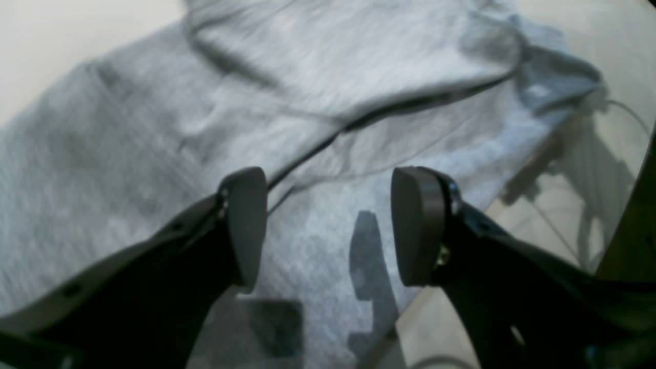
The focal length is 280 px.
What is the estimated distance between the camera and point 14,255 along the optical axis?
4.26 inches

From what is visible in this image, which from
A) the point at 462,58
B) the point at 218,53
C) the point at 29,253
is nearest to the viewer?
the point at 29,253

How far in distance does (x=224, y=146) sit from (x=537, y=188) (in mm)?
229

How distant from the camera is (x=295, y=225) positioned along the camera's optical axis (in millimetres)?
147

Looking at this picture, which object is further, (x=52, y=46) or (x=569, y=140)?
(x=569, y=140)

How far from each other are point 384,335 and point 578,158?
0.753ft

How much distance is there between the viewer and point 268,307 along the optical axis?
0.14m

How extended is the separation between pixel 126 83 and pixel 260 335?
0.444 feet

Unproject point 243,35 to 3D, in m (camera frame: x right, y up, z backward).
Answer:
(-0.048, 0.082, -0.149)

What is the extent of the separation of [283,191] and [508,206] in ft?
0.55

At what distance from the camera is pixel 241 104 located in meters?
0.14

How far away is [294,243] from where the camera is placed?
5.72 inches

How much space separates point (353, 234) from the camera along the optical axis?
156 millimetres

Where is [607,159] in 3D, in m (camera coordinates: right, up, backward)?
(0.251, 0.025, -0.251)

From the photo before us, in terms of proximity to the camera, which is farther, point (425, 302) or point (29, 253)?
point (425, 302)

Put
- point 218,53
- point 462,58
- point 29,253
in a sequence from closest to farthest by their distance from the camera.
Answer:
1. point 29,253
2. point 218,53
3. point 462,58

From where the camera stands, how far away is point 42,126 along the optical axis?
11.8cm

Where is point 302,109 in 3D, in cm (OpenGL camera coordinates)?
(-1.7, 4.2, -14.9)

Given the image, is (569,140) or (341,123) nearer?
(341,123)

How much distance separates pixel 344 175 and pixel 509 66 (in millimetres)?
157

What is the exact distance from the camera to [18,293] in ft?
0.35

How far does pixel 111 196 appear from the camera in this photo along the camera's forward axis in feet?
0.40

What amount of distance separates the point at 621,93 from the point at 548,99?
14.5 centimetres
